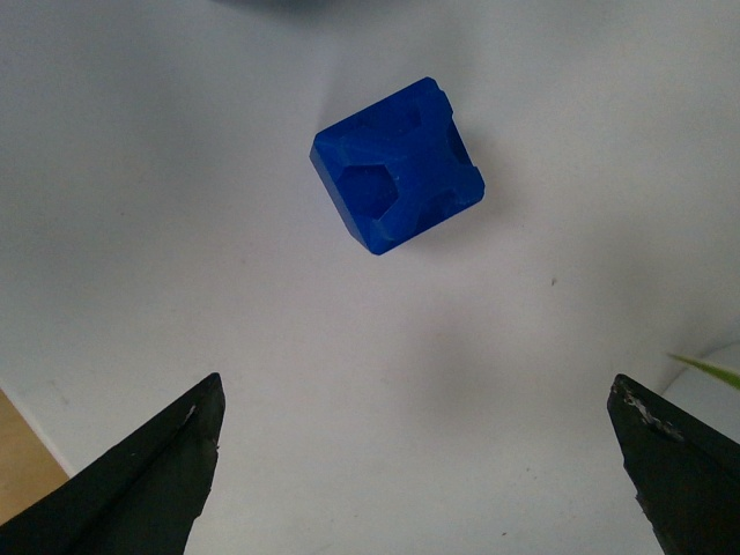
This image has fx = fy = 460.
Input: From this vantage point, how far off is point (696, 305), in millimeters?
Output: ~276 mm.
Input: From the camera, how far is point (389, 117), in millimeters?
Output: ~147 mm.
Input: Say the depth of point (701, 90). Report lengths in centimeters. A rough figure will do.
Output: ~25 cm.
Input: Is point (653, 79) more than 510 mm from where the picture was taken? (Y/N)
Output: N.
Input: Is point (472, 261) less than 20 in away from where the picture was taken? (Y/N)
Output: Y.
